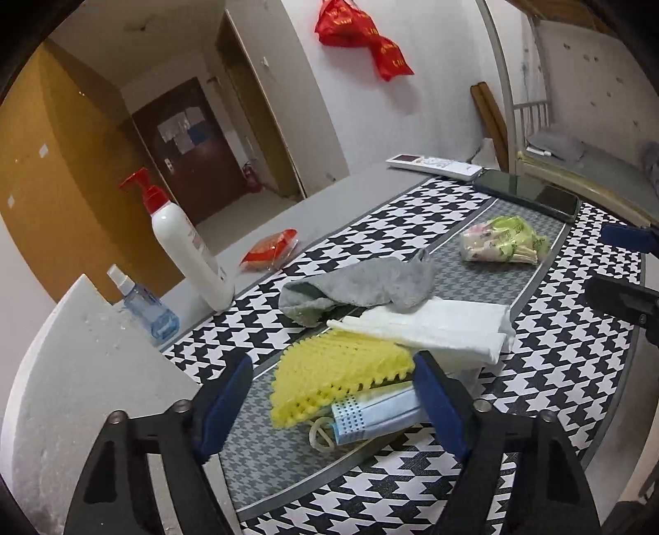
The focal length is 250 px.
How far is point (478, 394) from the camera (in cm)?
14.0
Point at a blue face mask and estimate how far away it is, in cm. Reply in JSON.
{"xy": [370, 416], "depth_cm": 10.1}
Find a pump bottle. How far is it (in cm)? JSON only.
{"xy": [185, 255], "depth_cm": 24.1}
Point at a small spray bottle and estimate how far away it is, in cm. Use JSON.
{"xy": [144, 304], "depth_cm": 26.8}
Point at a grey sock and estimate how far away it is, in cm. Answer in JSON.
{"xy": [363, 283], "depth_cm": 22.8}
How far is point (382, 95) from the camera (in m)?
1.105
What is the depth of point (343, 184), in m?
0.459
